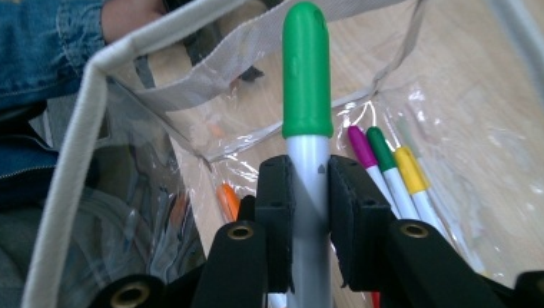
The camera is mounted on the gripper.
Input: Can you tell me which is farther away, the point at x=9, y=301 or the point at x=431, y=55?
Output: point at x=431, y=55
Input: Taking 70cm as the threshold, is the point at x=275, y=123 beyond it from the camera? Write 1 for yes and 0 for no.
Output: 0
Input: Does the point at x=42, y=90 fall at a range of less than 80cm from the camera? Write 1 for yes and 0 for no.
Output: 1
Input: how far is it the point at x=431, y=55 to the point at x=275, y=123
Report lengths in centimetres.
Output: 19.0
